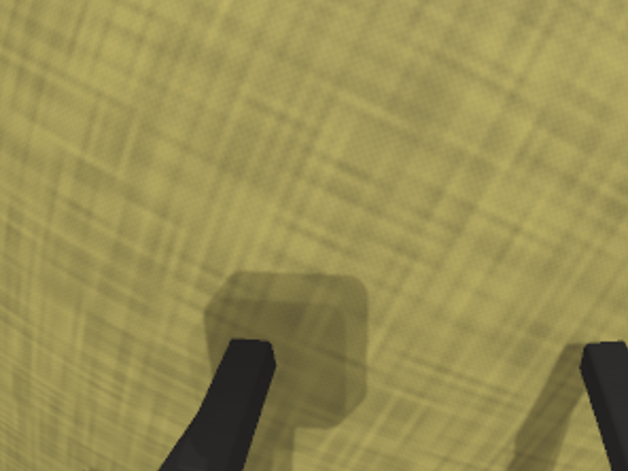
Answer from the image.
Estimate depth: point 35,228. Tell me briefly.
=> 11.8 centimetres or so.
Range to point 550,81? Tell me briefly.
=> I'd say 8.6 centimetres.
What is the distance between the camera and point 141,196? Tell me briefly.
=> Around 10.9 centimetres.
